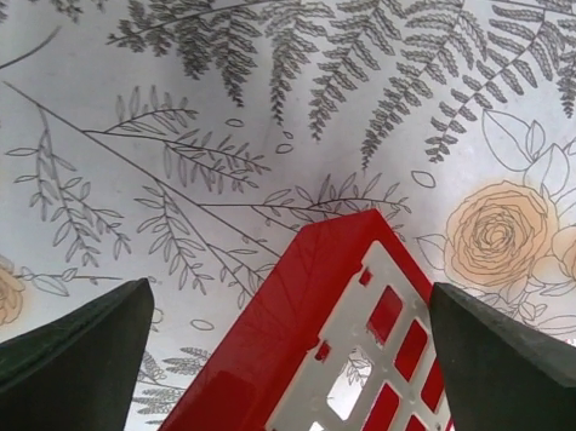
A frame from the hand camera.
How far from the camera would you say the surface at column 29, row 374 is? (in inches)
The surface at column 29, row 374 appears at a camera distance of 3.3 in.

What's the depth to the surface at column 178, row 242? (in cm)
The range from the camera to the surface at column 178, row 242 is 17.0 cm.

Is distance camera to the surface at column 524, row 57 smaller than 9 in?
Yes

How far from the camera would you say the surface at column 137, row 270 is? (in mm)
The distance from the camera to the surface at column 137, row 270 is 172 mm.

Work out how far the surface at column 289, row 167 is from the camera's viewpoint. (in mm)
In this image, the depth of the surface at column 289, row 167 is roughly 164 mm.

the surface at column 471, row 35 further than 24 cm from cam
No

